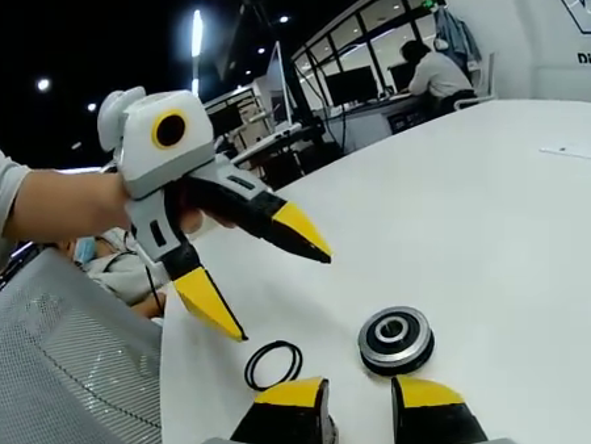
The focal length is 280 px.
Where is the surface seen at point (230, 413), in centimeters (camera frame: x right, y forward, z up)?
(-5.0, 15.2, -12.5)

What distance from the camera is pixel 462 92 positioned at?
1.55m

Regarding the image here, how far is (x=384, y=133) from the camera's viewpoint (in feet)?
6.29

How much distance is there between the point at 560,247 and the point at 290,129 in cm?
62.3

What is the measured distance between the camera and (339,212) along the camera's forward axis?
0.37m

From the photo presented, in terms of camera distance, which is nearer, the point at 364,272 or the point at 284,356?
the point at 284,356

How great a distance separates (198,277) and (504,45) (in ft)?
8.26

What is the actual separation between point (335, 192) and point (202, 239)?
0.29m

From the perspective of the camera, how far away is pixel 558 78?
0.61 m

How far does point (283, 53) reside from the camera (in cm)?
62.9

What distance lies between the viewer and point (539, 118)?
0.42 m

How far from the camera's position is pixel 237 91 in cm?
468.4

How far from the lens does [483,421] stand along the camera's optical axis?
0.08m

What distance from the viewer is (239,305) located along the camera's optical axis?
27.1cm

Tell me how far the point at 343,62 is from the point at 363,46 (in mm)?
531

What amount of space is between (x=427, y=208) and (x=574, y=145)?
11.96 inches

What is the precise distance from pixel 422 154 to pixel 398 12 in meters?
3.61

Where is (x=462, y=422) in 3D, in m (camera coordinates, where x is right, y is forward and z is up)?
(0.043, 0.051, -0.055)

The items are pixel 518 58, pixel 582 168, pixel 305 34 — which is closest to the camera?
pixel 582 168

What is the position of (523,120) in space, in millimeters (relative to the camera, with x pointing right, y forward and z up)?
(505, 452, 258)

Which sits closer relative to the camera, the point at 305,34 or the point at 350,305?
the point at 350,305

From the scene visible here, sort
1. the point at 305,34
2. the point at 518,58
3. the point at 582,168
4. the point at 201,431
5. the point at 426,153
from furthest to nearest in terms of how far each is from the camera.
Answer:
the point at 305,34, the point at 518,58, the point at 426,153, the point at 582,168, the point at 201,431
